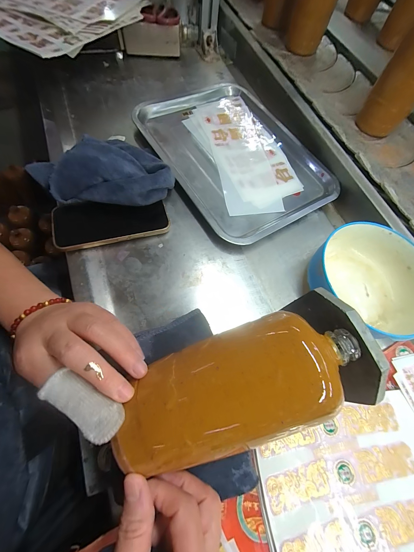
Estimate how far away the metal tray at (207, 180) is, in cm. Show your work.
Endpoints: (133, 110), (339, 192)
Actual size ≈ 41.1 cm
Size in the image = √((339 - 133)² + (192 - 110)²) = 222 px
Focal length ≈ 220 px
Depth = focal length × actual size / size in the image = 220 × 41.1 / 222 = 40.7 cm
